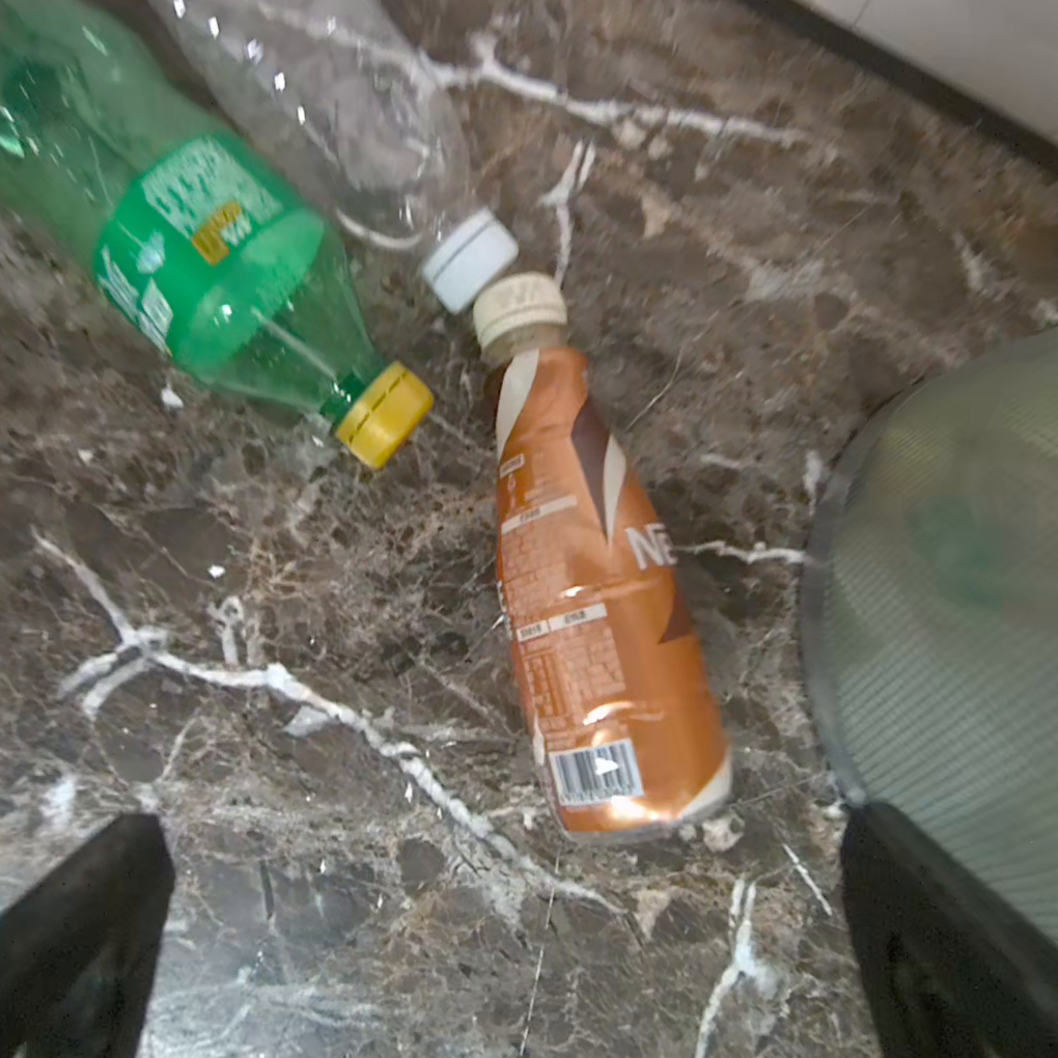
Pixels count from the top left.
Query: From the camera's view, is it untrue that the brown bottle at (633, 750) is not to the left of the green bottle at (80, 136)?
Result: No
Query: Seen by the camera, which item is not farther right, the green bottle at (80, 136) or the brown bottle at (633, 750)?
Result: The green bottle
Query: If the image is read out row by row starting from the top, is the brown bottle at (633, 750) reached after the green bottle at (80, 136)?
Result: Yes
